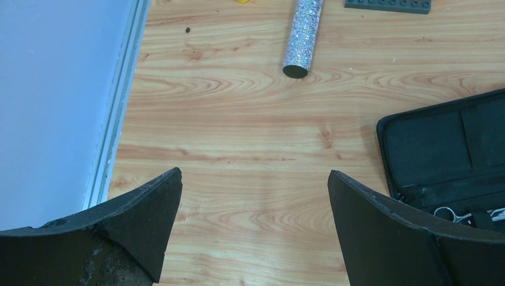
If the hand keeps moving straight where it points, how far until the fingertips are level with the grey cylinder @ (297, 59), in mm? roughly 244 mm
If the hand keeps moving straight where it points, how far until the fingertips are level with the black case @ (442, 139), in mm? roughly 123 mm
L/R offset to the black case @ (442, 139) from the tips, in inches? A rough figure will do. 9 in to the right
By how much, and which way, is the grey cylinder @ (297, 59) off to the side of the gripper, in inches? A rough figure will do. 2 in to the right
